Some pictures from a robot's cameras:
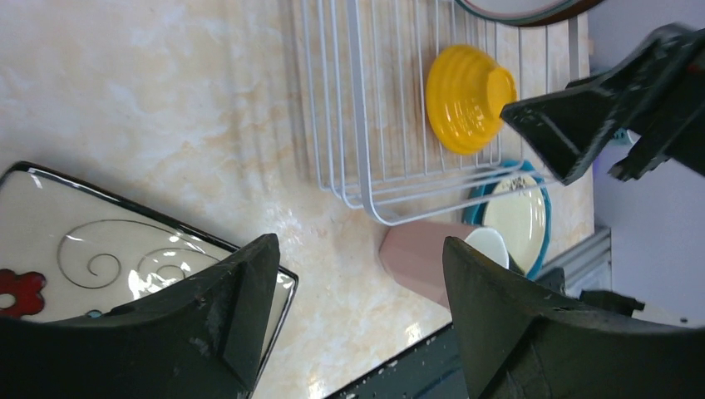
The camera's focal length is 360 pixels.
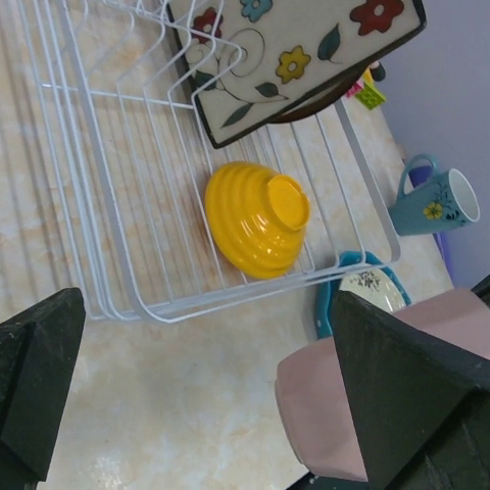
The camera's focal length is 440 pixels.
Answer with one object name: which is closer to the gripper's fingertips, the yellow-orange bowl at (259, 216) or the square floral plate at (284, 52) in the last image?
yellow-orange bowl
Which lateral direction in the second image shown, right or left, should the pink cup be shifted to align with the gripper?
left
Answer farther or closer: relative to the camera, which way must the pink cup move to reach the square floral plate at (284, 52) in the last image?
farther
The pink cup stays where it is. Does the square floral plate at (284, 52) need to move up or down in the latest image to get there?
down
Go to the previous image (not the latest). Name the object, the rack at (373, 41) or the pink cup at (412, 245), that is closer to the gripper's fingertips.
pink cup
